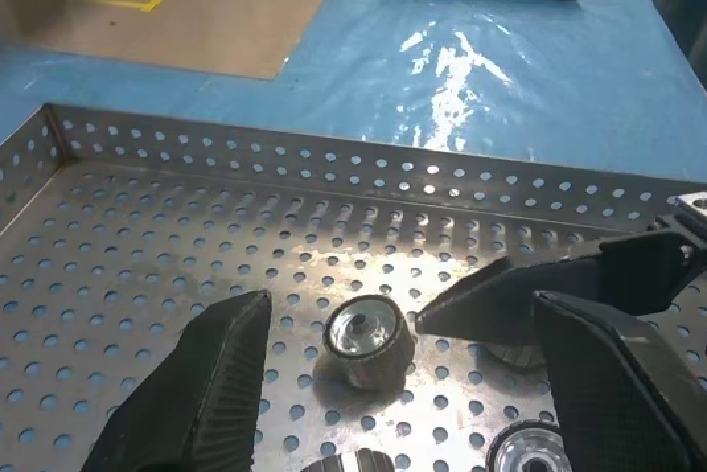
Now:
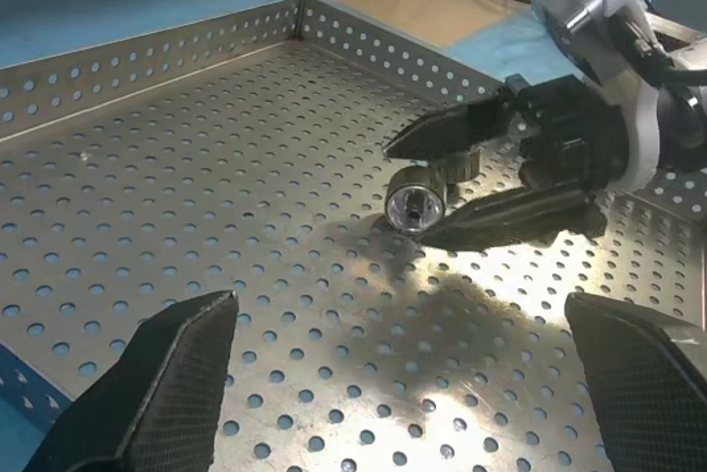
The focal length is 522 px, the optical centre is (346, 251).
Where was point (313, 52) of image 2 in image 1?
[103, 177]
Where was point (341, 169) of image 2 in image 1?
hidden
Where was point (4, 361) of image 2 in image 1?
out of view
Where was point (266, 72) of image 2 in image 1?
[34, 267]
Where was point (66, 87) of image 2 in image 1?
out of view
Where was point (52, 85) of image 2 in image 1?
out of view
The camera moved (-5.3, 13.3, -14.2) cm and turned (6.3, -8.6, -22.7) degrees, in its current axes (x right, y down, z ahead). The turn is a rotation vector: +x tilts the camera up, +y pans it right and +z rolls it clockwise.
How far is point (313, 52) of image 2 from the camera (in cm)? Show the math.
Same point in image 1: (103, 177)
Lens distortion: small
Corrected for the turn = (103, 177) rotated by (-6.3, 8.6, 22.7) degrees = (227, 169)
Parallax in y = 169 - 52 = 117 px
Pixels from centre = 169 - 251 = -82 px
Depth = (focal length × move down - pixels from centre × move ahead) / parallax = (522 × 13.3 - (-82) × (-14.2)) / 117 = (6942.6 - 1164.4) / 117 = 5778.2 / 117 = 49.4 cm
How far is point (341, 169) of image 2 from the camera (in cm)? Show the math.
Same point in image 1: hidden, so can't triangulate
Depth ≈ 34.4 cm
